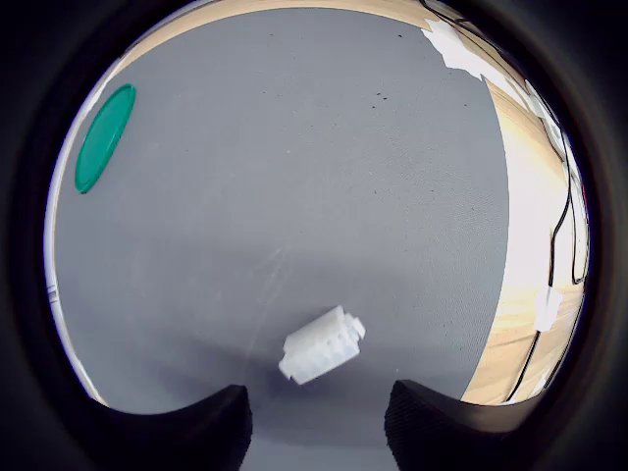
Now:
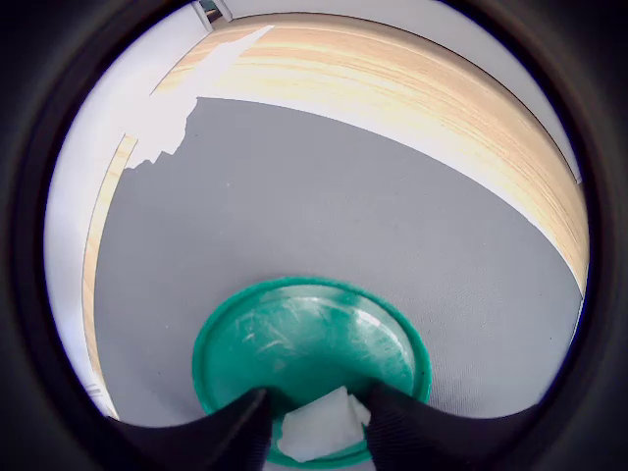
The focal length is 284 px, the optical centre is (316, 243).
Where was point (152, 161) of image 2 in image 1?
[90, 110]
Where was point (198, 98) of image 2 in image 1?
[107, 82]
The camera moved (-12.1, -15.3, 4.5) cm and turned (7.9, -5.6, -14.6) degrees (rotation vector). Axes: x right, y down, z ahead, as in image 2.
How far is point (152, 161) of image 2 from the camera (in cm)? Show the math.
Match in image 1: (90, 110)
Lens distortion: too large to triangulate
Estimated depth ≈ 10.4 cm
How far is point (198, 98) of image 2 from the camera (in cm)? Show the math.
Match in image 1: (107, 82)
Lens distortion: too large to triangulate
Estimated depth ≈ 10.6 cm
